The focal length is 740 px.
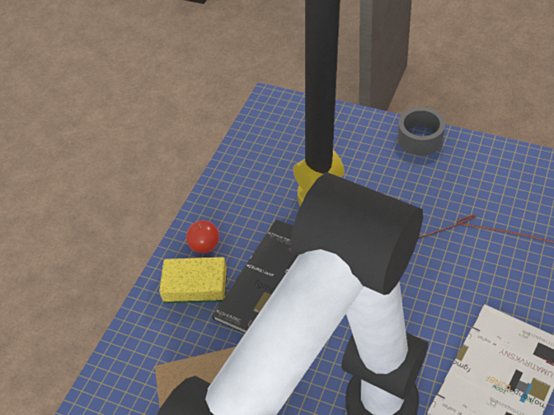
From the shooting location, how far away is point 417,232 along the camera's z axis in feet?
2.38

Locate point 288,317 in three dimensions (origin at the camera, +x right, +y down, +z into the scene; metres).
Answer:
(0.010, 0.102, 0.691)

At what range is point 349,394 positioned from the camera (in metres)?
1.20

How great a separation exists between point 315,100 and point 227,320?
41.9cm

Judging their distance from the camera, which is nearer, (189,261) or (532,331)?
(532,331)

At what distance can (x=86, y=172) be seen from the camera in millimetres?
2722

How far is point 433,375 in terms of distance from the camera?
124.5 centimetres

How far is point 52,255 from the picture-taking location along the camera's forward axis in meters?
2.50

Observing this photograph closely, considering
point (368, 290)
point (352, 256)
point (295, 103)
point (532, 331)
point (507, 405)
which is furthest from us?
point (295, 103)

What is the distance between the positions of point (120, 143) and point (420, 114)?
151.1 cm

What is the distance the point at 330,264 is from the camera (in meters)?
0.69

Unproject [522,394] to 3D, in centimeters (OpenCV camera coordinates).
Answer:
(40.0, 30.5, 120.0)

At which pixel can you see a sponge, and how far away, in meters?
(193, 280), 1.360 meters

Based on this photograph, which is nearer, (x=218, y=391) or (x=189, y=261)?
(x=218, y=391)

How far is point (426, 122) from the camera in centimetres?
159.5

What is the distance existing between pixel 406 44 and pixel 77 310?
153.1 cm

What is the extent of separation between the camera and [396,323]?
34.88 inches

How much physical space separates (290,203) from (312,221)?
814 mm
